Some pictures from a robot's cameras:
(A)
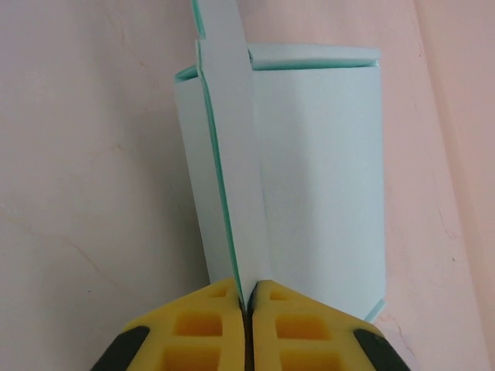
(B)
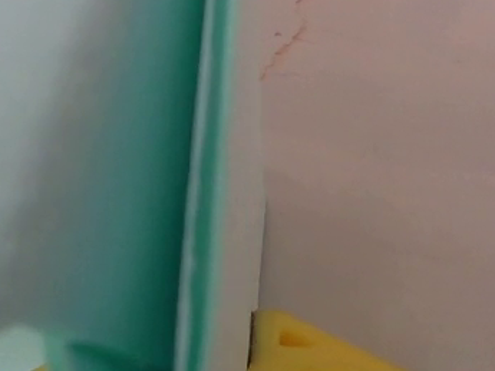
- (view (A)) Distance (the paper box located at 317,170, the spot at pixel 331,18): 19.0 centimetres.
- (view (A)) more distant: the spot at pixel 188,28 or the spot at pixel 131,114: The spot at pixel 188,28.
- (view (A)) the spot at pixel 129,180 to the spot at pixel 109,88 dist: 4.2 centimetres.
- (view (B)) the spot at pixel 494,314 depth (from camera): 12.3 centimetres.
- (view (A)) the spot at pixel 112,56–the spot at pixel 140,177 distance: 5.5 centimetres.
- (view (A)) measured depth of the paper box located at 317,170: 12.8 centimetres.
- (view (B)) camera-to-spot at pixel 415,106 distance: 13.0 centimetres.
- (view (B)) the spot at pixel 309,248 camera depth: 12.9 centimetres.
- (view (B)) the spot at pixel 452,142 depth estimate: 12.8 centimetres.
